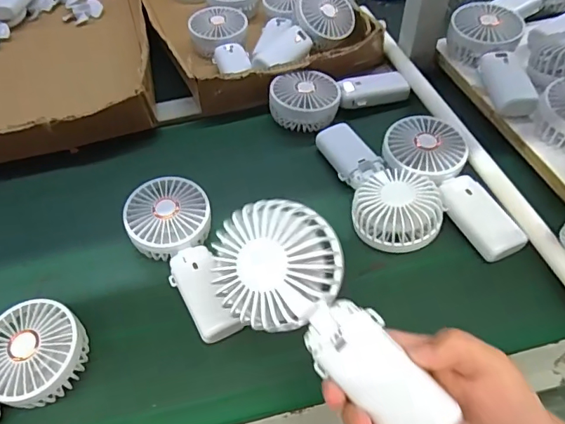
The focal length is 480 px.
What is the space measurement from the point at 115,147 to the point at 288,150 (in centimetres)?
23.0

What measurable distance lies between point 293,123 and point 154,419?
0.371 m

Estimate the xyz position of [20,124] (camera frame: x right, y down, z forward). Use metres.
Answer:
(-0.314, -0.105, 0.549)

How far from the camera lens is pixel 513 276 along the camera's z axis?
48.9 centimetres

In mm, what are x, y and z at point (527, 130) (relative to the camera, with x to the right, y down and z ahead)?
(272, -91, 560)

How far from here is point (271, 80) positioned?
1.999 ft

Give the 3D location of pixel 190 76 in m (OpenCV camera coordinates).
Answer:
(-0.118, -0.172, 0.600)

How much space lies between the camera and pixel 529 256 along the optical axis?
480mm

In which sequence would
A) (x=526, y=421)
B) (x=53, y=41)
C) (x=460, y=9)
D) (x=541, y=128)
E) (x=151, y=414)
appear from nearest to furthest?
(x=526, y=421), (x=151, y=414), (x=541, y=128), (x=460, y=9), (x=53, y=41)

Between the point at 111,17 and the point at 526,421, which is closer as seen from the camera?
the point at 526,421

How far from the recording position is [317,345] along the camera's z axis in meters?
0.302

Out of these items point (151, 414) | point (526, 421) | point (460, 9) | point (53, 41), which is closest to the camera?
point (526, 421)

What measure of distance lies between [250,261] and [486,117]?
416 millimetres

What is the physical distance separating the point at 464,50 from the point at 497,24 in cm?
4.7

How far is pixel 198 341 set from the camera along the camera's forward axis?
16.78 inches

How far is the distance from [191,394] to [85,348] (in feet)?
0.339

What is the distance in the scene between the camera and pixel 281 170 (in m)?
0.601

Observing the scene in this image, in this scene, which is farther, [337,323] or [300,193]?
[300,193]

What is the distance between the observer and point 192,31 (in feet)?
2.246

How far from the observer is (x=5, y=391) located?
1.216 ft

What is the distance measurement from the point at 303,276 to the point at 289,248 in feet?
0.065

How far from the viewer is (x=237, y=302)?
31.2cm

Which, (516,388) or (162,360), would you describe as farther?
(162,360)
